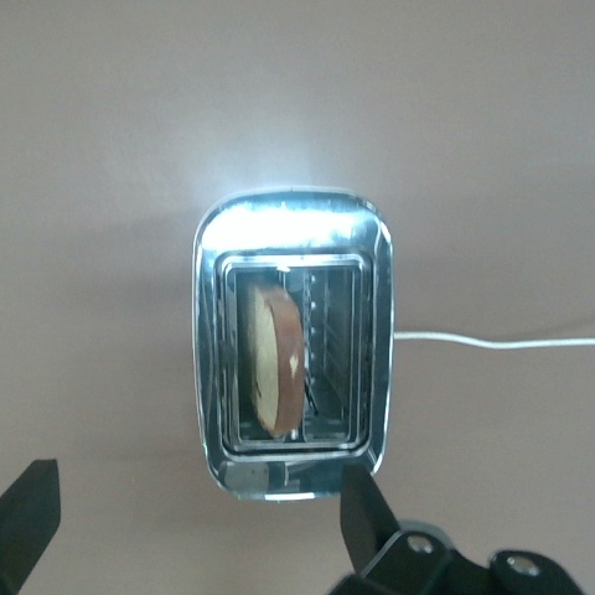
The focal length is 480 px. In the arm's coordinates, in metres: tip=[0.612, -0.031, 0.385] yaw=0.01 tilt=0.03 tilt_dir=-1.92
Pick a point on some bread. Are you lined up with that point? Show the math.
Bread: pixel (274, 331)
Spot straight below the gripper: (223, 337)
Error right in the picture ≈ 0.036 m
Error up in the picture ≈ 0.015 m
Picture right, in the arm's axes = (cos(yaw), sin(yaw)) = (cos(0.01), sin(0.01)) = (1.000, 0.010)
Picture up, in the arm's axes = (-sin(yaw), cos(yaw)) = (-0.010, 1.000)
Move = error right * picture right + error up * picture up = 0.036 * (1.000, 0.010) + 0.015 * (-0.010, 1.000) = (0.036, 0.015) m
Target = tip + move = (0.612, -0.031) + (0.036, 0.015) = (0.648, -0.016) m
Length of the move = sqrt(0.036^2 + 0.015^2) = 0.039 m
Lined up (within 0.02 m)? 0.039 >= 0.02, so no
